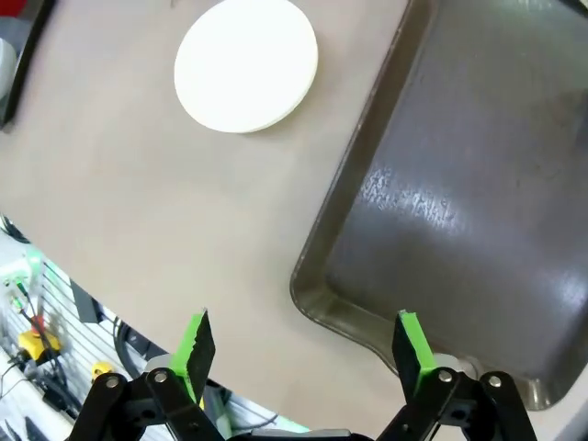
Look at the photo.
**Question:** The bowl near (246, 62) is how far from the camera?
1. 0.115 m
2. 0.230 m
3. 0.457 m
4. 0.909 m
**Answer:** 2.

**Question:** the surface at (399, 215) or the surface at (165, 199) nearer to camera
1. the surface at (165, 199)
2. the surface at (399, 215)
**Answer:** 2.

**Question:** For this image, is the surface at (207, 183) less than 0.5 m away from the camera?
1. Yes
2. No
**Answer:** 1.

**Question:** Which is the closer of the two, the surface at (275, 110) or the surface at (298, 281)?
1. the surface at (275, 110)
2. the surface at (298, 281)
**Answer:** 1.

